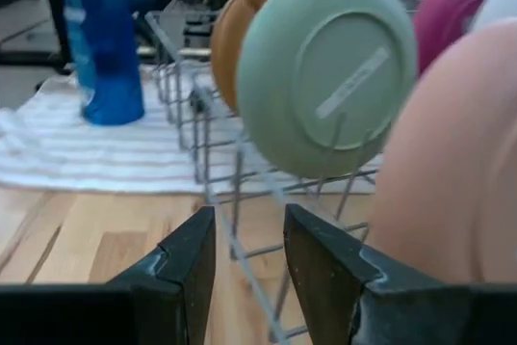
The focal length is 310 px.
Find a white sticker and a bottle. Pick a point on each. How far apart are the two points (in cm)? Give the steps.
White sticker: at (374, 62), depth ≈ 28.0 cm
Bottle: at (98, 16), depth ≈ 41.3 cm
Difference in the image plane ≈ 32.2 cm
Depth difference = 41.3 - 28.0 = 13.3 cm
Distance = sqrt(difference in the image plane^2 + depth difference^2) = sqrt(32.2^2 + 13.3^2) = 34.8 cm
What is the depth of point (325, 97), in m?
0.278
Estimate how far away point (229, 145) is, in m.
0.463
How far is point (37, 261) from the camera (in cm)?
28.1
